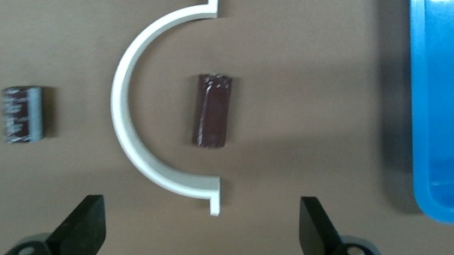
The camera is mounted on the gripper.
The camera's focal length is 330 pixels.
**Question:** A guess about which side of the white curved bracket the electrolytic capacitor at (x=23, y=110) is on turned out correct. Which side was guessed, right or left?
A: left B: right
**Answer:** A

**Question:** False or true: from the camera, it is false that the electrolytic capacitor is left of the white curved bracket?
A: false B: true
**Answer:** A

